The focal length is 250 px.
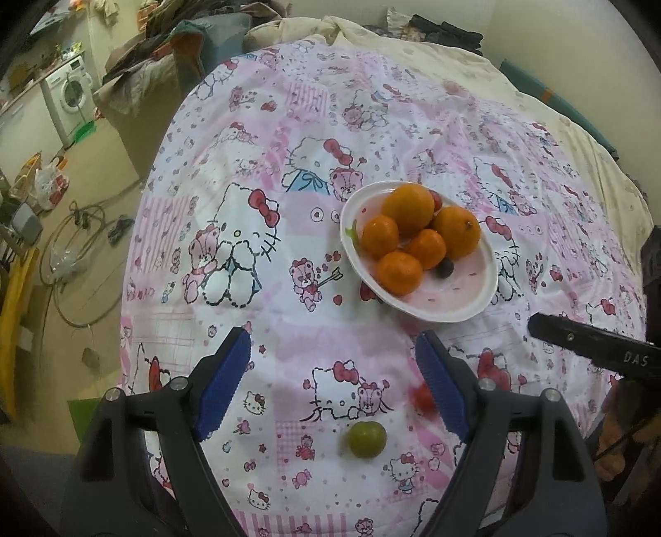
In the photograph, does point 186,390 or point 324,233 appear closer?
point 186,390

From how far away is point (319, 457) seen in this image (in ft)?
0.513

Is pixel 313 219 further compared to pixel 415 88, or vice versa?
pixel 415 88

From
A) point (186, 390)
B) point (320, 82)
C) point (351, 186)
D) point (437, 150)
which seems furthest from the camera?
point (320, 82)

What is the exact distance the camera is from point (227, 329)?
19.1cm

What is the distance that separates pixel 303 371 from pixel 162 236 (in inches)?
8.97

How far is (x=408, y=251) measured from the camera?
10.27 inches

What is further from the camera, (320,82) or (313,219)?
(320,82)

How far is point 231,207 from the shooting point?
0.795 feet

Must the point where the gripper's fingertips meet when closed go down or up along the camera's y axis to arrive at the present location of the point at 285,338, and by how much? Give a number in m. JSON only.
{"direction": "down", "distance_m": 0.026}

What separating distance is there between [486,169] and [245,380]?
1.618ft

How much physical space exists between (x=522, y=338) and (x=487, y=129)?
17.74 inches

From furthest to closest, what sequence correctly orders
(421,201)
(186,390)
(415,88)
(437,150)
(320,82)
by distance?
(415,88) → (320,82) → (437,150) → (421,201) → (186,390)

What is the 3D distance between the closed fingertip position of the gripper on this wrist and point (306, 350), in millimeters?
84

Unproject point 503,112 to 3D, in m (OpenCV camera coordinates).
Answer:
(0.594, -0.528, 0.611)

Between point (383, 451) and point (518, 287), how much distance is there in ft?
0.863

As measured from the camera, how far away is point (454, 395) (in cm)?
7.0

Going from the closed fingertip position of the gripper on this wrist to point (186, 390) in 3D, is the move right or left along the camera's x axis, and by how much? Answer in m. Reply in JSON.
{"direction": "left", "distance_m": 0.047}

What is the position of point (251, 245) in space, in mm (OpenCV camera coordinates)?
(-74, -18, 224)

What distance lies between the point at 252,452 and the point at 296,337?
4.07 inches

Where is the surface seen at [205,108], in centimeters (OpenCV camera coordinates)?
(-20.1, -24.9, 31.0)

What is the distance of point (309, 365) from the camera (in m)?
0.197

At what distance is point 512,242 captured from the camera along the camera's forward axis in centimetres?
30.2

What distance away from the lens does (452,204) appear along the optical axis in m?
0.315

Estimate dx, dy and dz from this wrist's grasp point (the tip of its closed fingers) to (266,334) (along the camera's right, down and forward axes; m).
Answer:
(-0.053, 0.022, 0.068)

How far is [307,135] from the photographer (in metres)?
0.361

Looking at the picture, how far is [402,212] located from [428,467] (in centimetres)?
25.3
